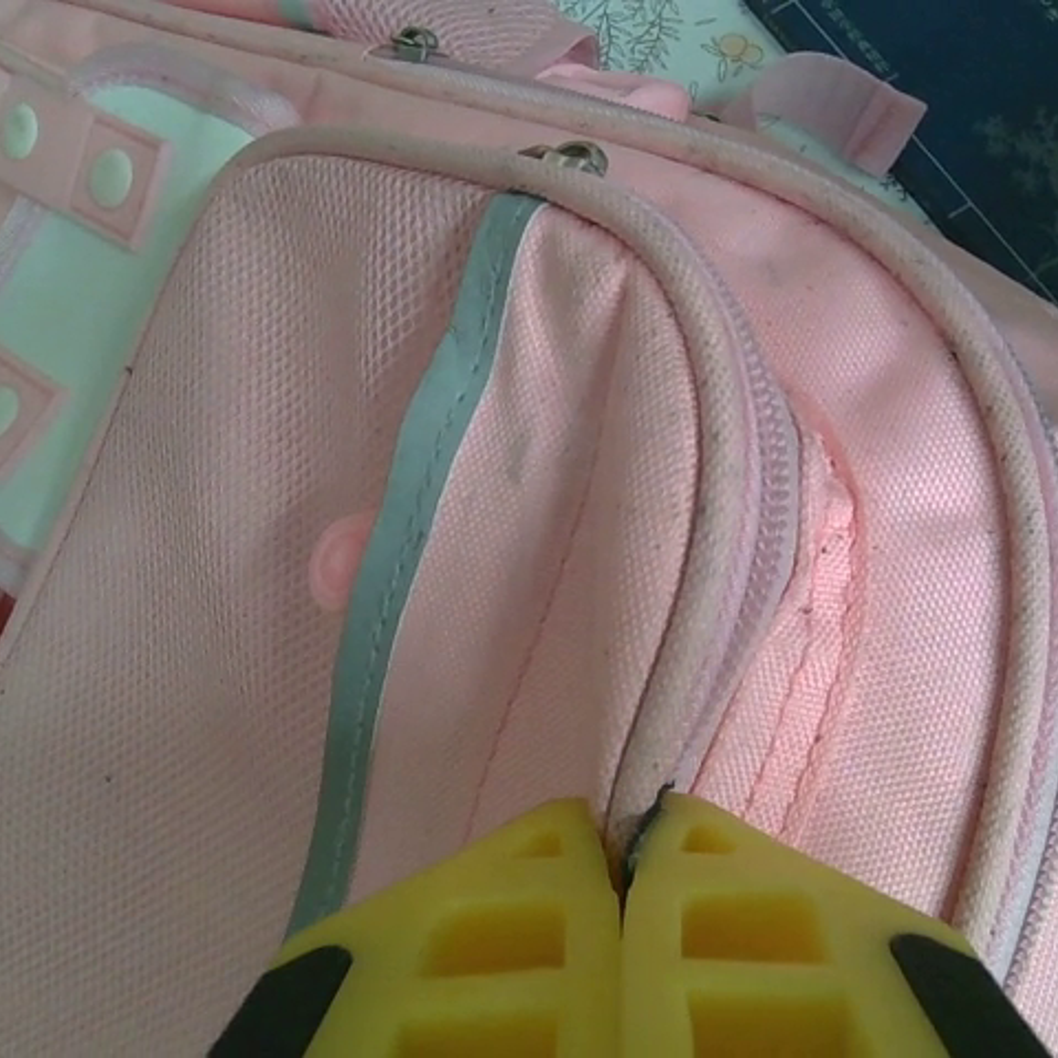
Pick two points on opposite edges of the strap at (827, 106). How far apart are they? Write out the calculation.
True span ≈ 5.5 cm
Edges: (757, 81), (911, 136)
Apparent span = √((911 − 757)² + (136 − 81)²) = 164 px
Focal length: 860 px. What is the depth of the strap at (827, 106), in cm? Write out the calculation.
Depth = focal length × true span / apparent span = 860 × 5.5 / 164 = 28.8 cm
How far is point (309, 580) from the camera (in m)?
0.125
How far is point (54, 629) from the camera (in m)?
0.139
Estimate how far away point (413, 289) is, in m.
0.120
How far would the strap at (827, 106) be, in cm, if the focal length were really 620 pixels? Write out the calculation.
Depth = focal length × true span / apparent span = 620 × 5.5 / 164 = 20.8 cm
